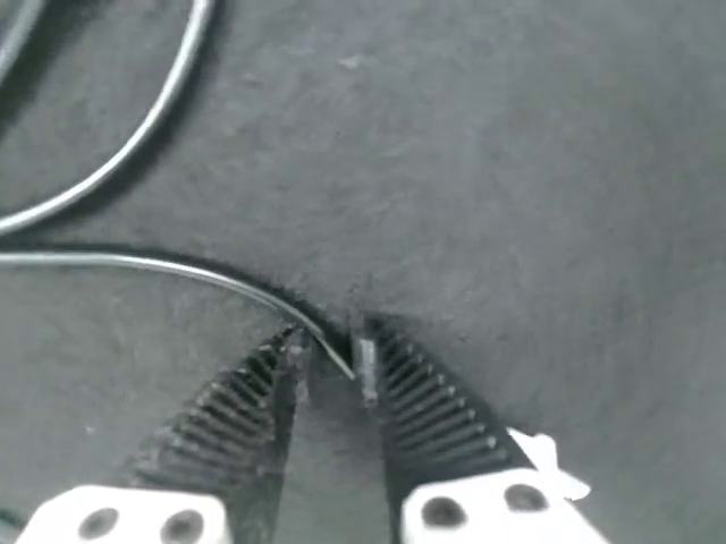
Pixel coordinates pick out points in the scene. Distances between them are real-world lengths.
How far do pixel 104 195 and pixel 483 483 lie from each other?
0.270 feet

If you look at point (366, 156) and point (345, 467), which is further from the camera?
point (345, 467)

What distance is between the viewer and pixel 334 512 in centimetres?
13.6

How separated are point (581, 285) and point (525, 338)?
1.7 cm

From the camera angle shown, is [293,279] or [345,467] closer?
[293,279]

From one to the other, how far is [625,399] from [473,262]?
0.055 m

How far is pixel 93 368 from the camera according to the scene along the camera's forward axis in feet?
0.369

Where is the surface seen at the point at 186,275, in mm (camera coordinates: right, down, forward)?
(-34, 2, 104)

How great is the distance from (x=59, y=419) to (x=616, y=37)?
138mm

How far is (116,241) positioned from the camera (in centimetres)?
10.0

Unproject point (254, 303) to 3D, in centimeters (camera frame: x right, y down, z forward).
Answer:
(-2.1, 0.8, 10.8)

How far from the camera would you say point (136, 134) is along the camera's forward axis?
0.300ft

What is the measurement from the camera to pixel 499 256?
106mm

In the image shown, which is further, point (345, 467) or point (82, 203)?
point (345, 467)

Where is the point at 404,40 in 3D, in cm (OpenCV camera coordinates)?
(0.8, -3.8, 8.8)

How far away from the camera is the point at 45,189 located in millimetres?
95

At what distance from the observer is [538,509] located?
3.04 inches

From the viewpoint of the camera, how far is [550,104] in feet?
0.308

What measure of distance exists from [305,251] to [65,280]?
0.048m

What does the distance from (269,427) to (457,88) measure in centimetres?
6.9

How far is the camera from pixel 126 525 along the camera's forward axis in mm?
70
